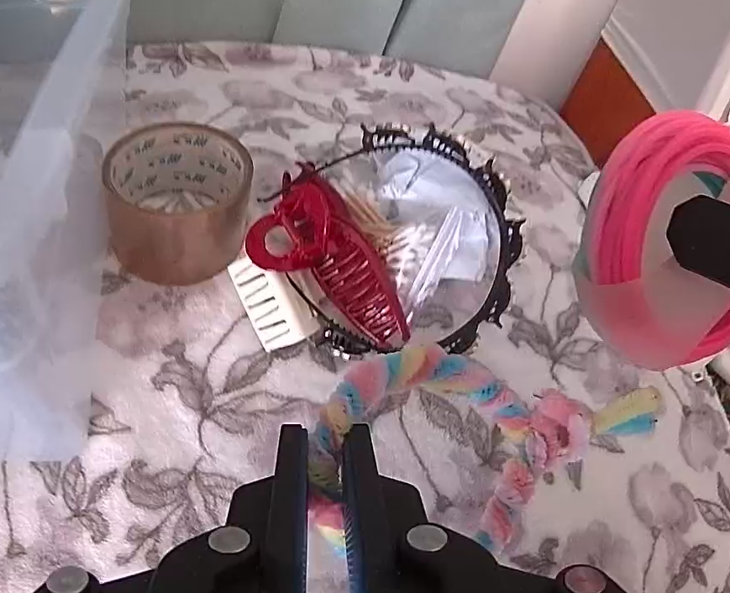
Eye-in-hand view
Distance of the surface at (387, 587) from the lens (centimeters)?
7.0 cm

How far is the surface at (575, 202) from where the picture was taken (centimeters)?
42.1 cm

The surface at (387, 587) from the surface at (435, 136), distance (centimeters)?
23.2 cm

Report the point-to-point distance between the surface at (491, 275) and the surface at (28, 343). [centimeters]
23.0 cm

